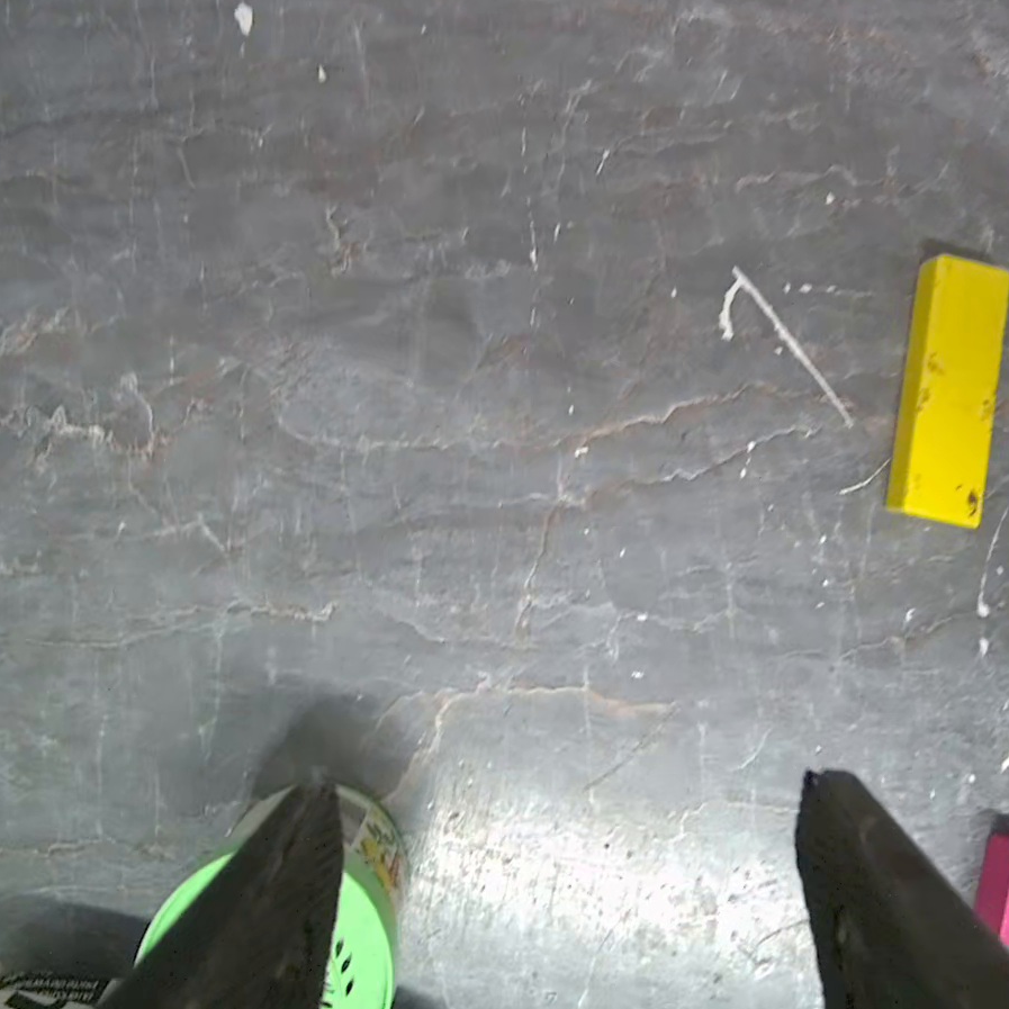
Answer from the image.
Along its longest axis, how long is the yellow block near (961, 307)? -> 0.09 metres.
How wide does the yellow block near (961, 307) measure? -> 0.03 metres.
